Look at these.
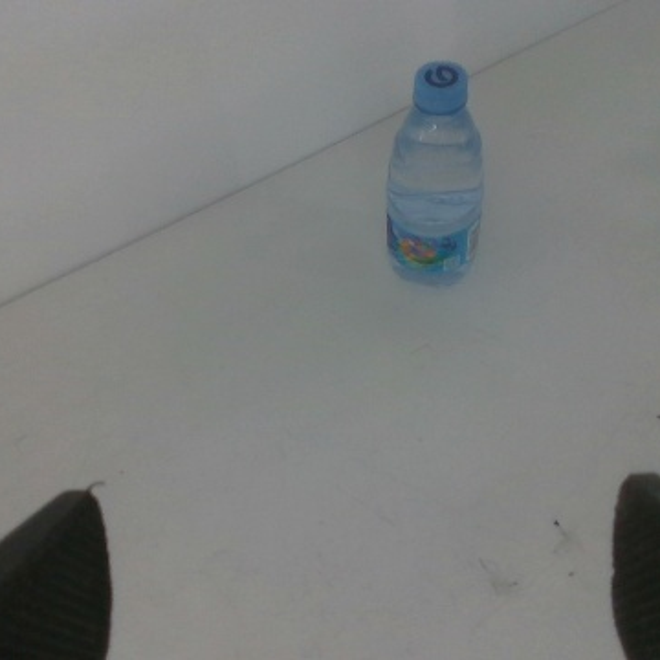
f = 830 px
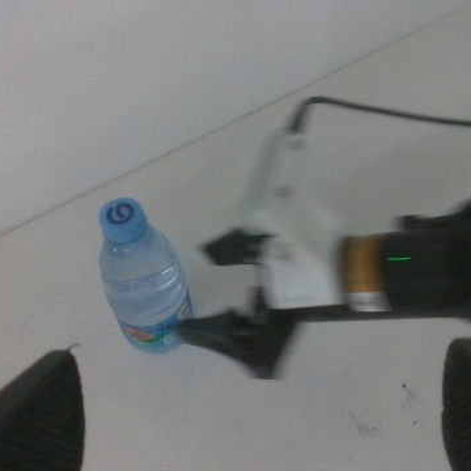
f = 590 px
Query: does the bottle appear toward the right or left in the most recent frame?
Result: left
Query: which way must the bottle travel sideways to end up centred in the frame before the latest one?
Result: left
